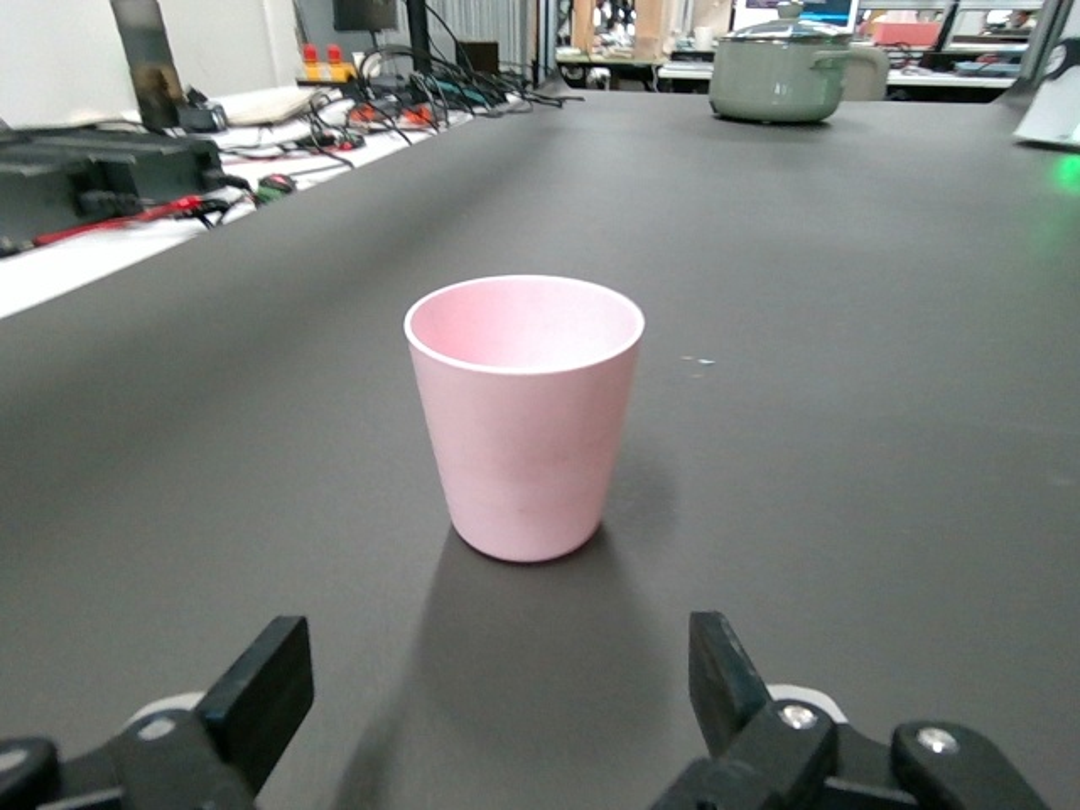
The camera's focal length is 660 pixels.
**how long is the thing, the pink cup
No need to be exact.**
10 cm

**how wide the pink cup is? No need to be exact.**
7 cm

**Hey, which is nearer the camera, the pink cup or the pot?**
The pink cup

